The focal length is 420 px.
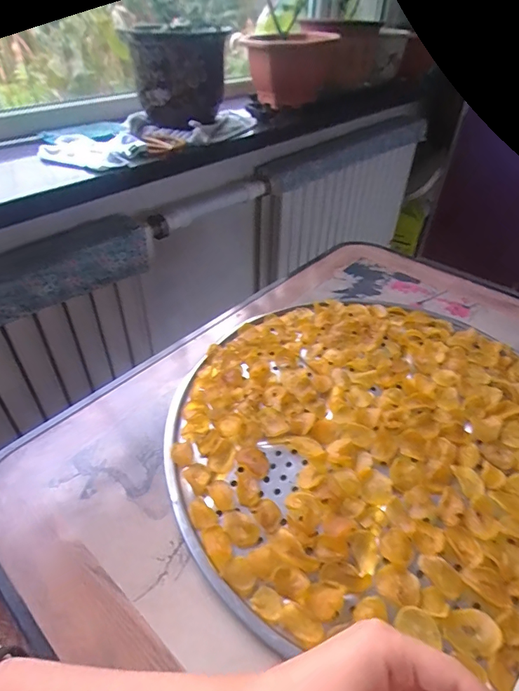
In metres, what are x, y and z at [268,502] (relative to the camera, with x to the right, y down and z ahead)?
(0.009, 0.160, 0.426)

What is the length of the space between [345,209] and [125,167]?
38.20 inches

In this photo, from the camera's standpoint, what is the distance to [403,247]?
2.096 m

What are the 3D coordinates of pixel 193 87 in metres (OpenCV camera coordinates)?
(-0.137, -0.538, 0.870)

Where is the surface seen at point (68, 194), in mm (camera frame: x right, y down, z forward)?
(-344, -272, 752)

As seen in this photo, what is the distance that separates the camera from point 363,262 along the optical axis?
0.795m

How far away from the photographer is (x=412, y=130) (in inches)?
61.71

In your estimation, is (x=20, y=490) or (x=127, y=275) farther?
(x=127, y=275)

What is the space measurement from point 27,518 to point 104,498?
0.076 m

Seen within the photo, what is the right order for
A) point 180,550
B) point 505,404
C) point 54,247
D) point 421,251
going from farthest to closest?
point 421,251 → point 54,247 → point 505,404 → point 180,550

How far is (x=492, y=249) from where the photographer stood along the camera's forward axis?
77.70 inches

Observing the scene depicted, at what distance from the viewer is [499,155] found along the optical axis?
1.763m

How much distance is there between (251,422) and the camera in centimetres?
49.9

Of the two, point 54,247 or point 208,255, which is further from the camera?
point 208,255

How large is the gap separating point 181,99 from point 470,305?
2.373 feet

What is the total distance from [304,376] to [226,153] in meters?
0.631

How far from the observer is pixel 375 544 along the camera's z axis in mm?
394

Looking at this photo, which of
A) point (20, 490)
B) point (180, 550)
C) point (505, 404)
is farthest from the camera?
point (505, 404)

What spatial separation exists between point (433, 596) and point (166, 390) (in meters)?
0.367

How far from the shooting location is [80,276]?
0.847 metres

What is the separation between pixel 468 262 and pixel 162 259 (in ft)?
5.361

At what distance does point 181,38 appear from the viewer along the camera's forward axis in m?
0.795

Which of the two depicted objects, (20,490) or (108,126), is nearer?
(20,490)
